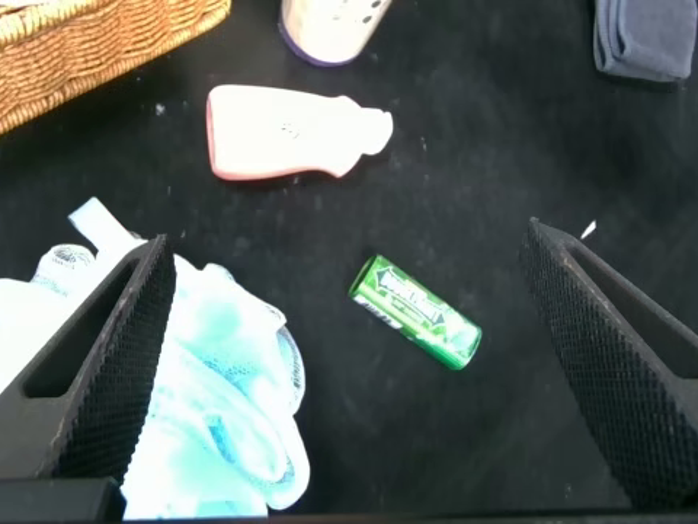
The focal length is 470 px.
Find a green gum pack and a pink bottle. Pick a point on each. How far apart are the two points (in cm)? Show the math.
Green gum pack: at (391, 296), depth: about 27.3 cm
Pink bottle: at (284, 131), depth: about 26.8 cm
Offset in the image plane: about 11.3 cm
Depth offset = 27.3 - 26.8 = 0.5 cm
Straight-line distance = sqrt(offset in the image plane^2 + depth offset^2) = sqrt(11.3^2 + 0.5^2) = 11.3 cm
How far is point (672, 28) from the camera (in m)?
0.395
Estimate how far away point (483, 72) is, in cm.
36.2
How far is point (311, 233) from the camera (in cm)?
28.5
